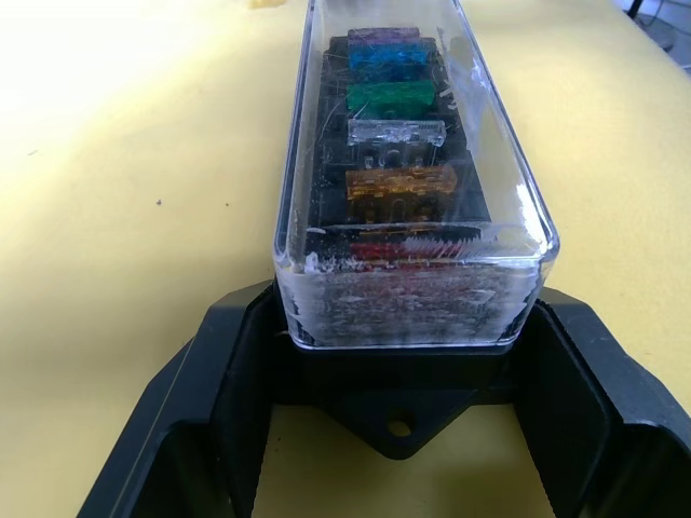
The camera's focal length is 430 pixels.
Between the surface at (108, 171) and the surface at (353, 174), the greater distance from the camera belongs to the surface at (108, 171).
The surface at (276, 446) lies at roughly 8 centimeters from the camera.
The camera sees the surface at (524, 434) at a depth of 8 centimeters.
